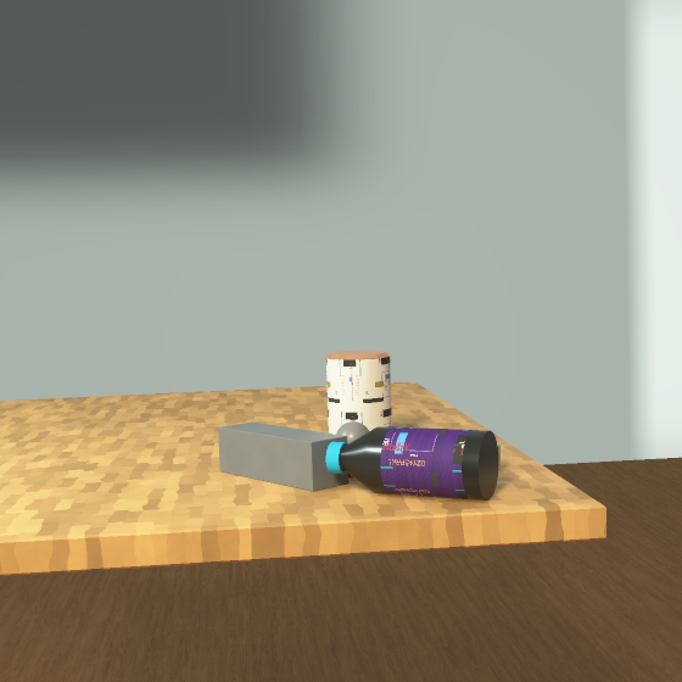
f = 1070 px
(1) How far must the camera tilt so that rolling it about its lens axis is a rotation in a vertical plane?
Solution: 4°
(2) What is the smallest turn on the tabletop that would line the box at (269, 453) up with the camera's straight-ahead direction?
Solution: 42°
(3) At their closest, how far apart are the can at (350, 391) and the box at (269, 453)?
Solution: 11.3 centimetres
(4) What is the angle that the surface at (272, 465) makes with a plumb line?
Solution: 0°
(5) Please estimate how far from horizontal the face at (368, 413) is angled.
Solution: 90°
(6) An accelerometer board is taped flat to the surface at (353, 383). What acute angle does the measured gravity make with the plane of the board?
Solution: 0°
